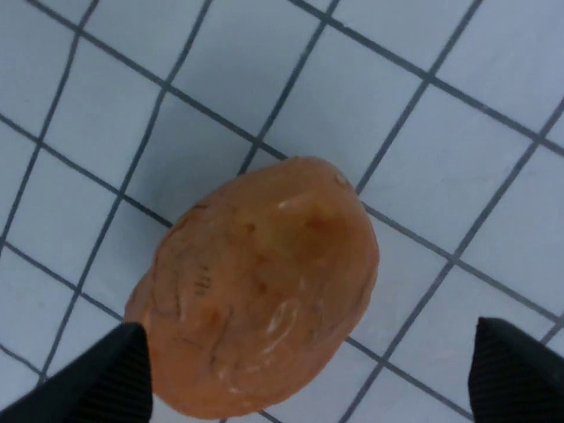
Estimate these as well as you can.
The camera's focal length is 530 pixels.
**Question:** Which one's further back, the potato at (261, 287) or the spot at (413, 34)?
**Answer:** the spot at (413, 34)

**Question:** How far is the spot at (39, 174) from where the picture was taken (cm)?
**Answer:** approx. 23.0 cm

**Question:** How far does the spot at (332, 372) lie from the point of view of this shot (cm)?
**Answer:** approx. 21.1 cm

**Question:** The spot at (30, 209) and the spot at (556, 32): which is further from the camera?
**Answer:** the spot at (30, 209)

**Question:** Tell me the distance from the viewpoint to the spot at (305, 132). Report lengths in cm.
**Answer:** approx. 19.5 cm

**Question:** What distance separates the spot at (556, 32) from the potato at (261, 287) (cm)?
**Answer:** approx. 12.2 cm

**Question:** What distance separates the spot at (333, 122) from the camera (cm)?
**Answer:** approx. 19.1 cm

